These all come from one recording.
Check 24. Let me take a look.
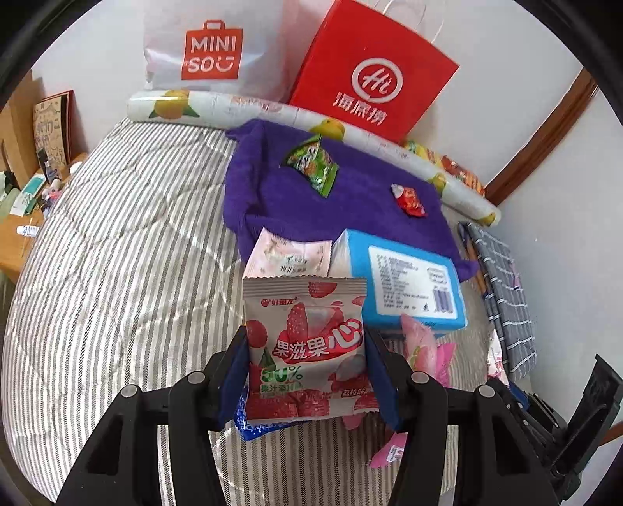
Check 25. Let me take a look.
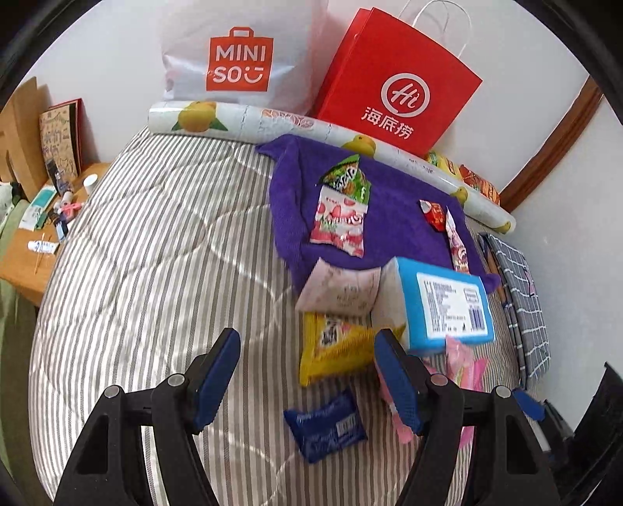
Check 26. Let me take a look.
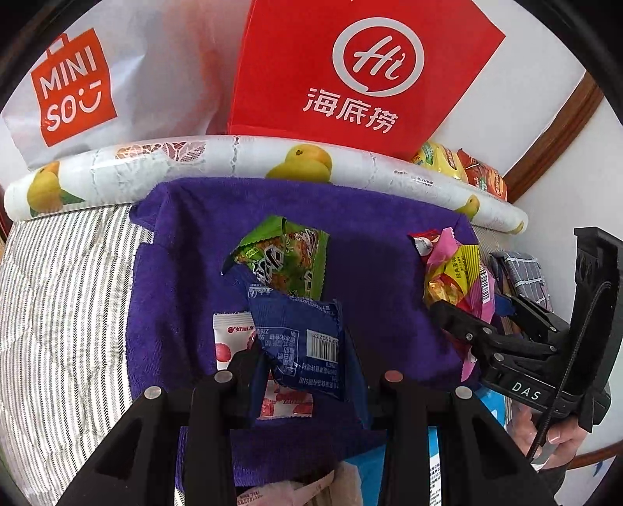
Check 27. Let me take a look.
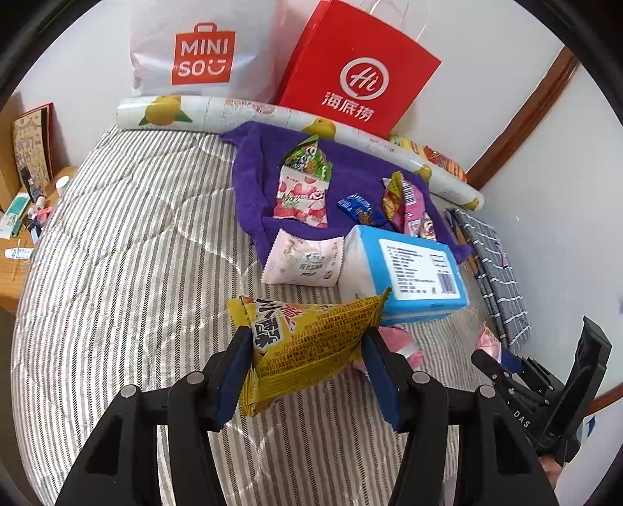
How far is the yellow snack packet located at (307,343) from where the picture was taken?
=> 10.0 cm
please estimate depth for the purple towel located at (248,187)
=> 22.3 cm
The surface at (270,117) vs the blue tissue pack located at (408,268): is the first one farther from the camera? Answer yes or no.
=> Yes
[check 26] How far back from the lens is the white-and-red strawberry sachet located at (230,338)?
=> 13.4 cm
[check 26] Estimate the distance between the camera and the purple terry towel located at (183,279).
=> 14.2 cm
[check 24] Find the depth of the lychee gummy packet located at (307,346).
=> 10.5 cm
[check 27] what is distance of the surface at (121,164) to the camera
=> 21.9 cm
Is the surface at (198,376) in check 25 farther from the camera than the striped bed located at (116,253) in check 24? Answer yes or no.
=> No
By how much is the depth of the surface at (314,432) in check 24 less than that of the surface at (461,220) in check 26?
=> 8.9 cm
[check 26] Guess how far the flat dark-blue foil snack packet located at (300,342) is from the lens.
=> 9.4 cm
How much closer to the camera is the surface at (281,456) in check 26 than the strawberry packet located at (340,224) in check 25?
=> 15.7 cm
